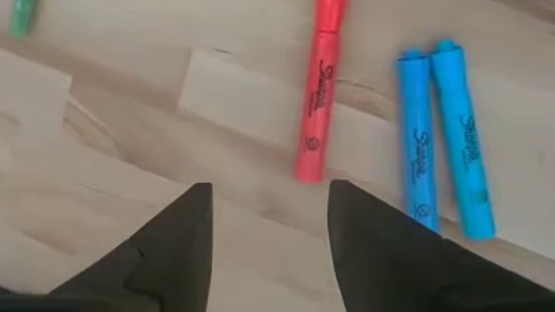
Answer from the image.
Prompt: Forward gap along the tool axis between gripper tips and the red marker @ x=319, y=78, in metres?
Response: 0.165m from the fingertips.

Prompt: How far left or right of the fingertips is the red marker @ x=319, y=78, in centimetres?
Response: That's 4.2cm right.

